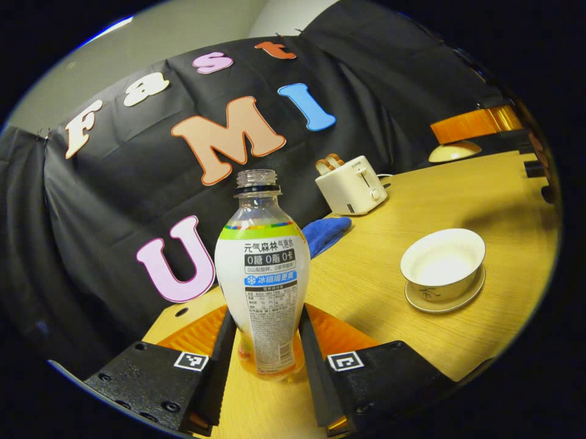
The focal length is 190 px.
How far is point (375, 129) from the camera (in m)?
0.730
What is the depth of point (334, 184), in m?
0.530
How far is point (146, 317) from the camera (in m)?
0.562
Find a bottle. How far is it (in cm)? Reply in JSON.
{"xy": [261, 250], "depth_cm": 9.2}
